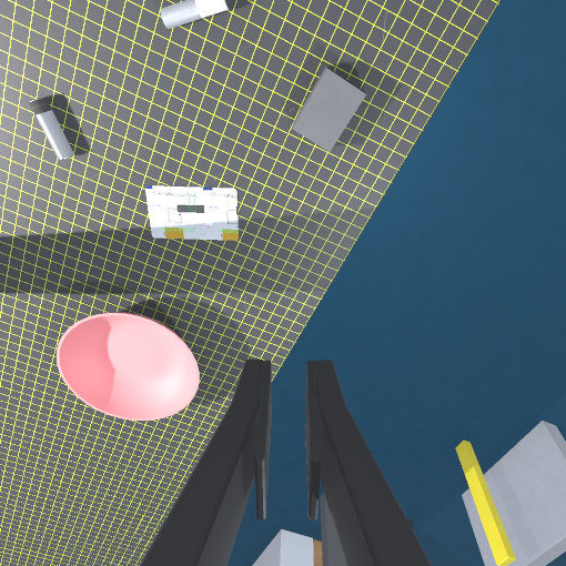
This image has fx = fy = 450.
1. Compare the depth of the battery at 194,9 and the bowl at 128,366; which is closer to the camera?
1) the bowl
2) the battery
2
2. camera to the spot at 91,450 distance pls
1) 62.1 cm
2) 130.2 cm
1
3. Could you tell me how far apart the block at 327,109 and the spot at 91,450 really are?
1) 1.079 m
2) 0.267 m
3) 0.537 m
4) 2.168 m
3
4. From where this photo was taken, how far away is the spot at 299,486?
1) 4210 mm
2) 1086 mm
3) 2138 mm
3
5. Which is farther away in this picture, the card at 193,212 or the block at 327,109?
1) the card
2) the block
1
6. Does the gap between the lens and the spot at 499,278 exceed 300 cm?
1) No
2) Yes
1
